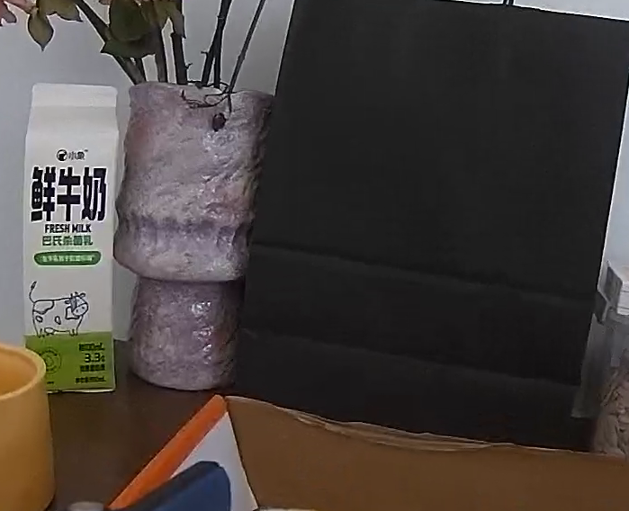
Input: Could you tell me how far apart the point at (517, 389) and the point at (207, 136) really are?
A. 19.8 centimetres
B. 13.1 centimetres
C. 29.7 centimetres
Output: C
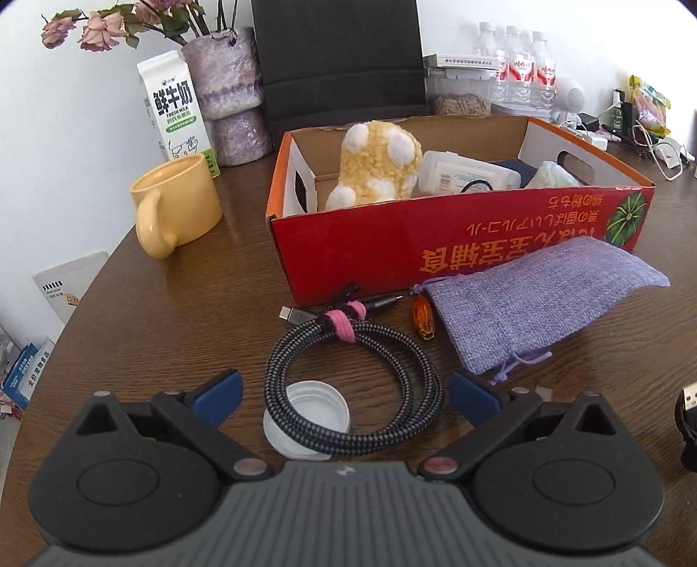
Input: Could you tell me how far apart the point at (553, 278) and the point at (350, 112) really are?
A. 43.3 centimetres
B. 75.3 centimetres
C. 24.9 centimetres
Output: A
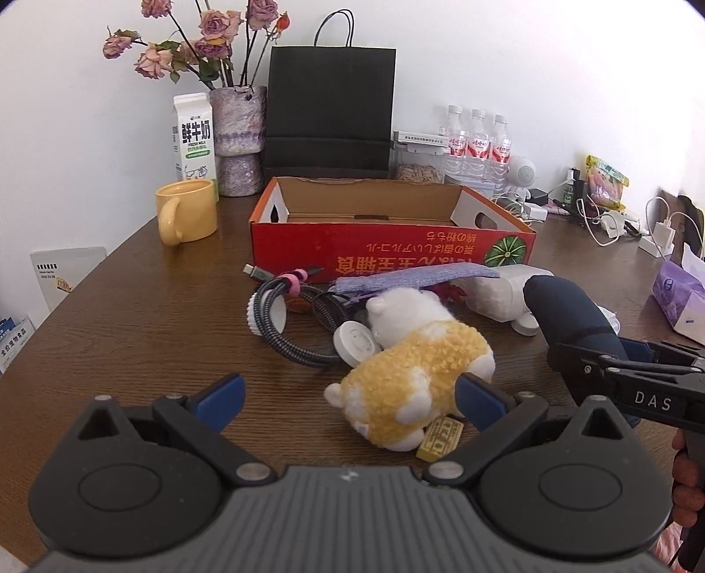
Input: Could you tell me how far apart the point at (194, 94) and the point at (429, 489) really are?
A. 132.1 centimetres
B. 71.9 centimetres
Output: B
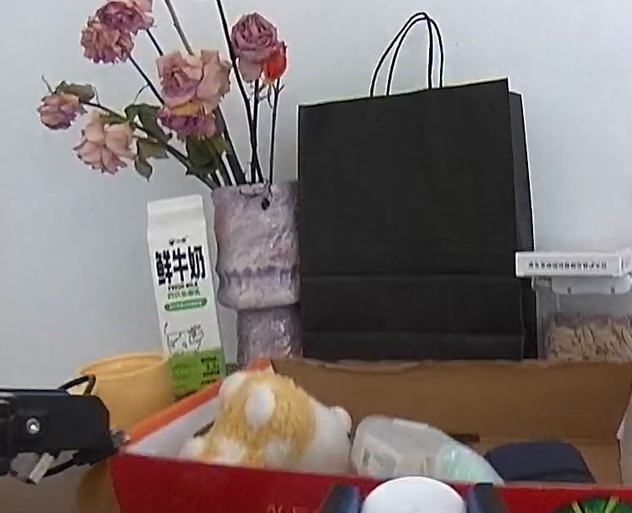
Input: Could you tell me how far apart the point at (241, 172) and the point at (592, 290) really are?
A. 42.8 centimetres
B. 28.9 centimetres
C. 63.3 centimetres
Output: A
